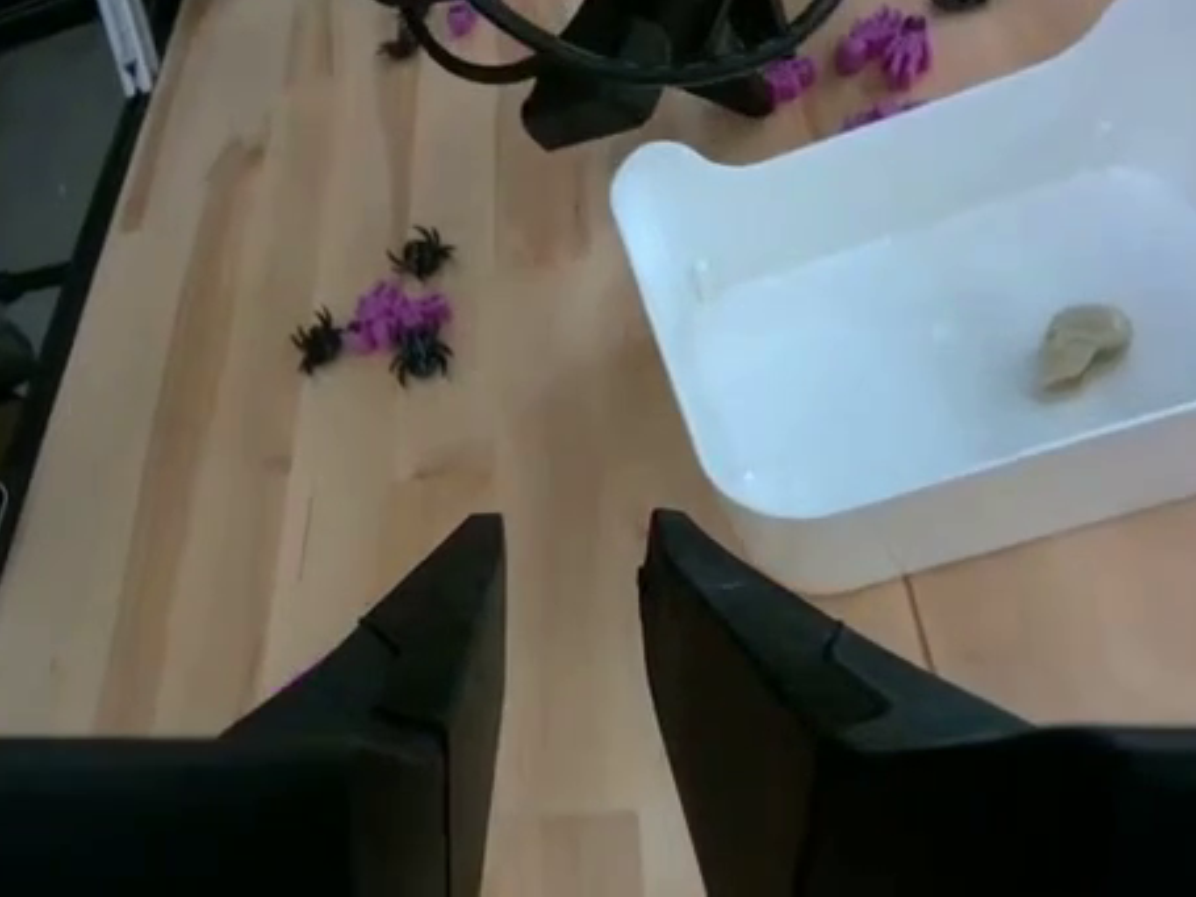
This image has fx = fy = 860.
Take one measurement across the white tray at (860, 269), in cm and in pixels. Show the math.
Actual size: about 13.9 cm
Opposite edges: (974, 90), (1121, 512)
Size in the image = sqrt((1121 - 974)^2 + (512 - 90)^2) = 447 px
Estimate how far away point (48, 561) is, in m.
0.368
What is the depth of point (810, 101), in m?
0.368
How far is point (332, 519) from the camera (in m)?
0.334
